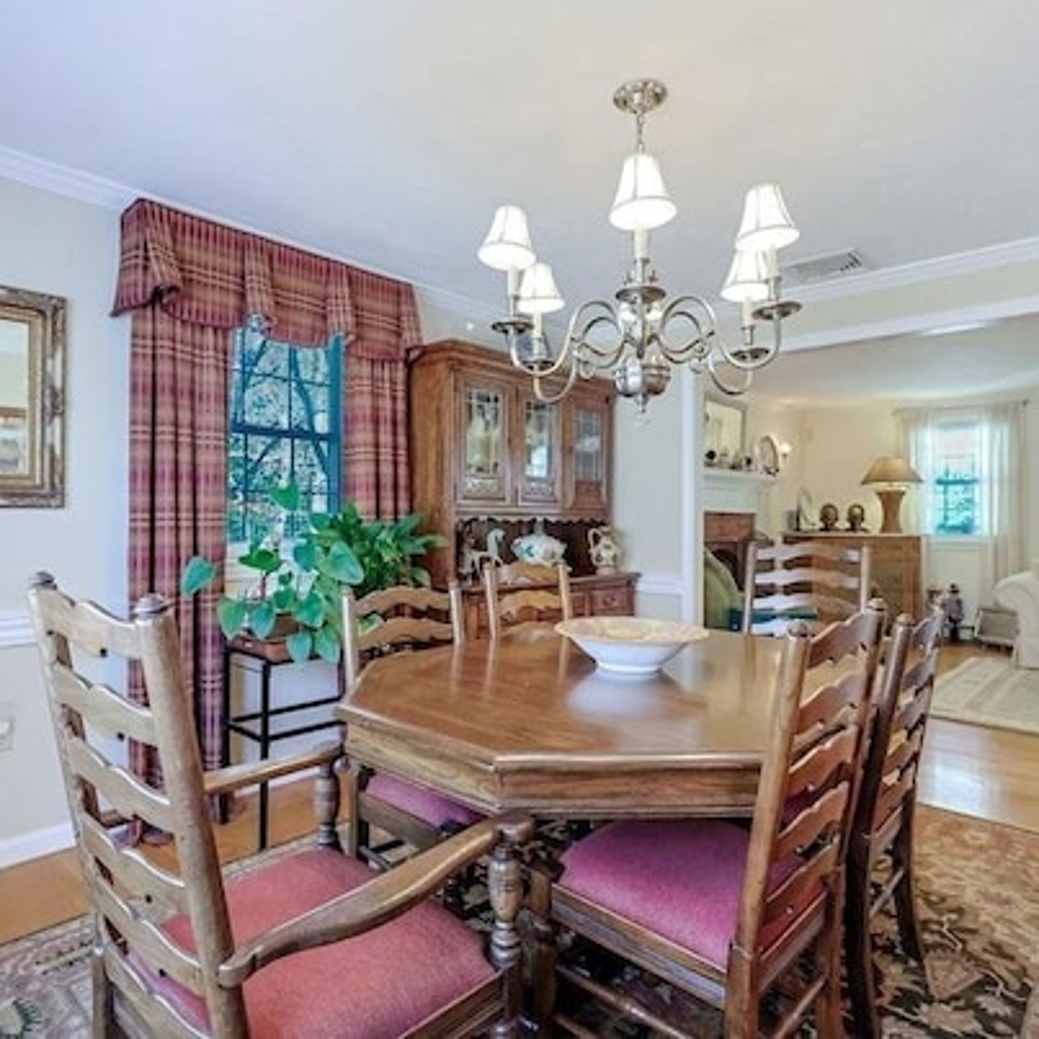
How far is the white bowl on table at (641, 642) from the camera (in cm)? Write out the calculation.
Edge pixels: (556, 632), (709, 632)
Real size ~ 38.6 cm
Apparent size = 709 - 556 = 153 px
Focal length ~ 760 px
Distance from the camera = focal length * real size / apparent size = 760 * 38.6 / 153 = 191.7 cm
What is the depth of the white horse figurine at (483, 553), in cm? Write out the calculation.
Edge pixels: (472, 524), (472, 582)
Real size ~ 29.3 cm
Apparent size = 582 - 524 = 58 px
Distance from the camera = focal length * real size / apparent size = 760 * 29.3 / 58 = 383.9 cm
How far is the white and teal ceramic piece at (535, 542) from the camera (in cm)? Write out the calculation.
Edge pixels: (510, 546), (566, 546)
Real size ~ 29.5 cm
Apparent size = 566 - 510 = 56 px
Distance from the camera = focal length * real size / apparent size = 760 * 29.5 / 56 = 400.4 cm
